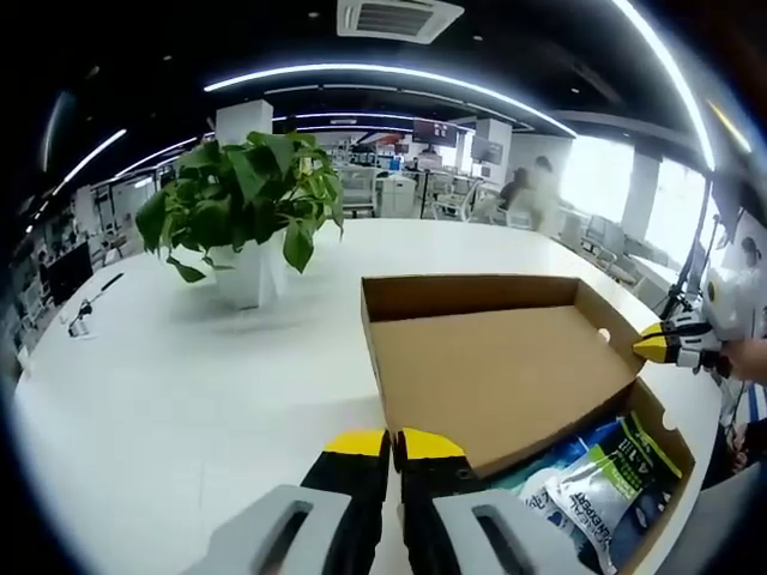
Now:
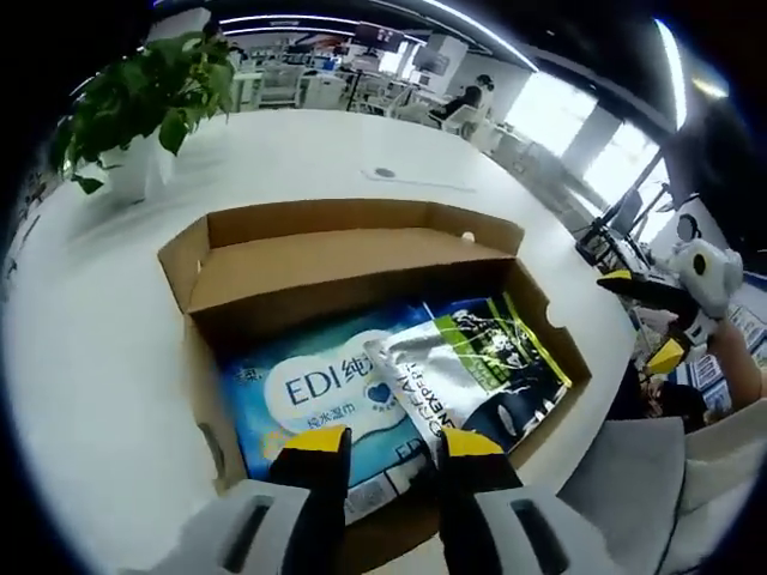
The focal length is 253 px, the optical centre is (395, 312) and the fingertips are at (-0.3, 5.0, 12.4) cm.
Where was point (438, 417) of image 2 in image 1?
[598, 528]
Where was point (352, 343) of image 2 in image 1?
[532, 482]
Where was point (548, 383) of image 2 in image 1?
[665, 479]
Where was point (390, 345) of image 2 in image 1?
[561, 481]
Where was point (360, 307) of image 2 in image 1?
[539, 452]
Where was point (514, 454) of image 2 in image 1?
[645, 542]
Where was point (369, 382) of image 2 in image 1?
[546, 513]
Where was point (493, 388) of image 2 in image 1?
[632, 496]
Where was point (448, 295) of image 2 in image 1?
[593, 423]
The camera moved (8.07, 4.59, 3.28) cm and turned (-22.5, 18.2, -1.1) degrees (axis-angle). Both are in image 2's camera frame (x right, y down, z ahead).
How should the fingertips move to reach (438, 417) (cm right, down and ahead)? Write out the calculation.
In image 1: (598, 528)
Lens distortion: too large to triangulate
Depth by eye ≈ 15.1 cm
Right of the camera ≈ 2.8 cm
Down from the camera ≈ 6.7 cm
Offset = (right, down, depth) − fingertips = (2.8, 6.7, 15.1) − (-0.3, 5.0, 12.4) = (3.1, 1.7, 2.7) cm
Is that point where the fingertips would close? no
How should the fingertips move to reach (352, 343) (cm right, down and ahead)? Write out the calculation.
In image 1: (532, 482)
Lens distortion: too large to triangulate
Depth by eye ≈ 18.4 cm
Right of the camera = (x − centre x) × depth / focal length = (352 − 395) × 18.4 / 253 = -3.1 cm
Down from the camera = (y − centre y) × depth / focal length = (343 − 312) × 18.4 / 253 = 2.3 cm
Offset = (right, down, depth) − fingertips = (-3.1, 2.3, 18.4) − (-0.3, 5.0, 12.4) = (-2.8, -2.7, 6.0) cm
Is that point where the fingertips would close? no
